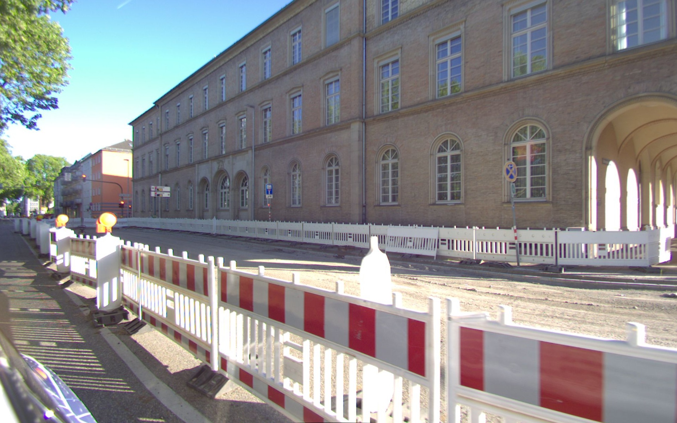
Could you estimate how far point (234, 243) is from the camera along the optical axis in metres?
20.6

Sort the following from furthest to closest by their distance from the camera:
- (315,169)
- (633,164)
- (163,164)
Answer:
(163,164)
(315,169)
(633,164)

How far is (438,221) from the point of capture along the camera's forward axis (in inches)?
571

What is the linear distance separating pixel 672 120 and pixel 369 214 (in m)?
11.6

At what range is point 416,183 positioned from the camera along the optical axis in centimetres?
1527

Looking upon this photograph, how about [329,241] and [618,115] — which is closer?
[618,115]

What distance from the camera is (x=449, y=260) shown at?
11.5m

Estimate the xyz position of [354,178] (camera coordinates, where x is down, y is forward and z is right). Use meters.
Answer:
(-1.55, 17.40, 1.06)

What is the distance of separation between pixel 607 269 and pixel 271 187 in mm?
17104

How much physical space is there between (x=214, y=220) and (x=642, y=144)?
23.0m

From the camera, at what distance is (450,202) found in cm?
1437

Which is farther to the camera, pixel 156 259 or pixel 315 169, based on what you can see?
pixel 315 169

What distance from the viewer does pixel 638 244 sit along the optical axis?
29.8 ft

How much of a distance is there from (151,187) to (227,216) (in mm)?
19563

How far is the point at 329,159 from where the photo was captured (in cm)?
1919

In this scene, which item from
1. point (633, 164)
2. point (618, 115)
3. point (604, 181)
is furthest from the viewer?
point (633, 164)

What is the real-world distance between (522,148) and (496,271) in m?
5.34

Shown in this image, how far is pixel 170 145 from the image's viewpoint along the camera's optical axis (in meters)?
36.9

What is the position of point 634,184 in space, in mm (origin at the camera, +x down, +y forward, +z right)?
(-1011, 14419, 12336)

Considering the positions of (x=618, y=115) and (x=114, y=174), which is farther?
(x=114, y=174)

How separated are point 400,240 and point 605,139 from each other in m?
7.56

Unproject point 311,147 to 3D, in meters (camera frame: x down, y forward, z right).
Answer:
(-3.49, 20.00, -1.24)

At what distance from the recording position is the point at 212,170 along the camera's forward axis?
2955 cm
